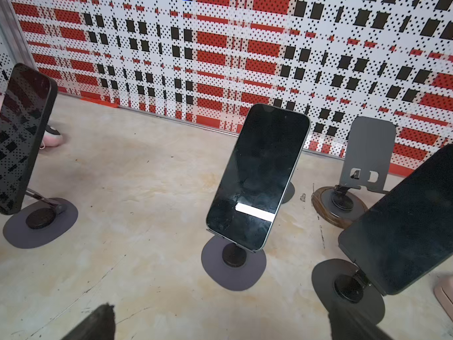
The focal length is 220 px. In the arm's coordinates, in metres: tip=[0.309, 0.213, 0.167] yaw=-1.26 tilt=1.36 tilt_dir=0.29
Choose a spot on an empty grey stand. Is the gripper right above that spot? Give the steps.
Empty grey stand: at (365, 155)
Going straight down, the gripper lands: below the image
Error right in the image: about 0.220 m
Error up in the image: about 0.246 m
Image right, in the arm's axes = (cos(yaw), sin(yaw)) = (cos(-1.26), sin(-1.26)) = (0.306, -0.952)
Image up, in the arm's axes = (-sin(yaw), cos(yaw)) = (0.952, 0.306)
Move = error right * image right + error up * image up = 0.220 * (0.306, -0.952) + 0.246 * (0.952, 0.306) = (0.302, -0.134) m
New position = tip + move = (0.309, 0.213) + (0.302, -0.134) = (0.611, 0.079) m
Distance to move = sqrt(0.302^2 + (-0.134)^2) = 0.330 m
Lined up (within 0.02 m)? 0.330 >= 0.02, so no
